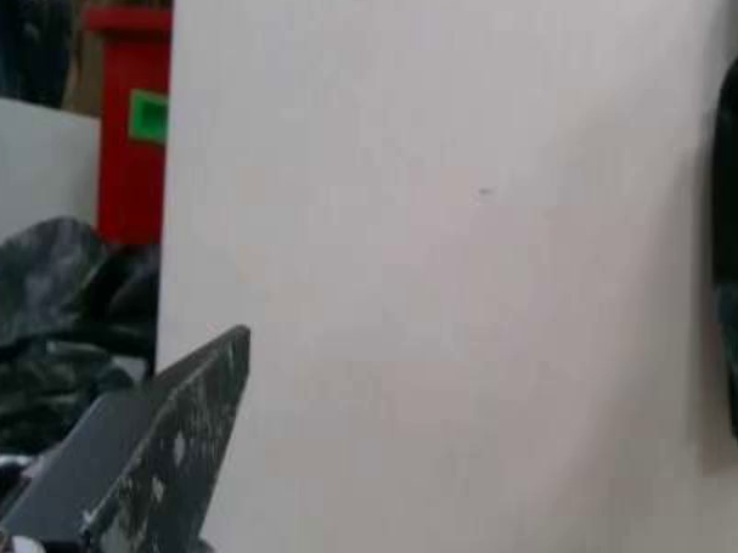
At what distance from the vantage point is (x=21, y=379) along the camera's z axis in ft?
1.721

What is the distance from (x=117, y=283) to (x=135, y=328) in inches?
1.98

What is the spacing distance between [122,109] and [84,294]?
193 mm

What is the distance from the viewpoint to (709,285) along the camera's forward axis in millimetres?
433

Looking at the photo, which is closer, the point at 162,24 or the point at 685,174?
the point at 685,174

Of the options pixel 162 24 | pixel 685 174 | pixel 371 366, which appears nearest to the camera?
pixel 685 174

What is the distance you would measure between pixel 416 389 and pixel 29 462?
31.4 centimetres

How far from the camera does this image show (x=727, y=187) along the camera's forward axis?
412 millimetres

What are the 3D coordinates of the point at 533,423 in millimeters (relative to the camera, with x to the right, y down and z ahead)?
(135, 91, 473)

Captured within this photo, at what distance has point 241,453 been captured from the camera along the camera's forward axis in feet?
1.764

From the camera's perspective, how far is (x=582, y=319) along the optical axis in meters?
0.458

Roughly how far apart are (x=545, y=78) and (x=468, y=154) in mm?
73

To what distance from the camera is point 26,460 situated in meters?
0.500

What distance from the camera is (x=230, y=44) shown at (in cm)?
51.7

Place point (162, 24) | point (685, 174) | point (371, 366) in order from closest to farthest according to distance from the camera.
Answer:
point (685, 174) < point (371, 366) < point (162, 24)

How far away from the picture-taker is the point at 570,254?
1.502 feet

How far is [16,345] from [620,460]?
20.30 inches

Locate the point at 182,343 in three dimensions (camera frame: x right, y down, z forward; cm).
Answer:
(-16.2, 4.5, 54.2)

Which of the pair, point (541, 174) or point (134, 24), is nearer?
point (541, 174)

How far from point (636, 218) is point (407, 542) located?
0.279 metres

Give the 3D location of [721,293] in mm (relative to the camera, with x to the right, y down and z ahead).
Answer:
(265, 9, 418)

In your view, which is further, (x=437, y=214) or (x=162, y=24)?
(x=162, y=24)

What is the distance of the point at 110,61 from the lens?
0.706 metres
